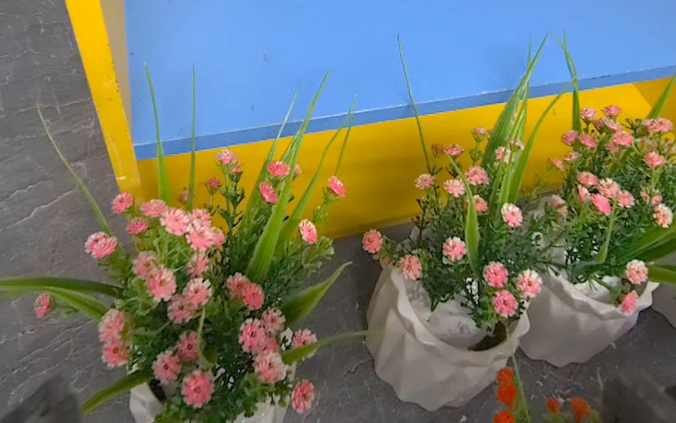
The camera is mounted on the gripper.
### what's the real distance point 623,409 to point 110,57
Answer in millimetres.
205

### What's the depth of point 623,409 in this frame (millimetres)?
97

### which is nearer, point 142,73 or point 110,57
point 110,57

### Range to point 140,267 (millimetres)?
205

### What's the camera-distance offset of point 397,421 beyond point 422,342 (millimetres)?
54

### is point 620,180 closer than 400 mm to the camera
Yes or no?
yes

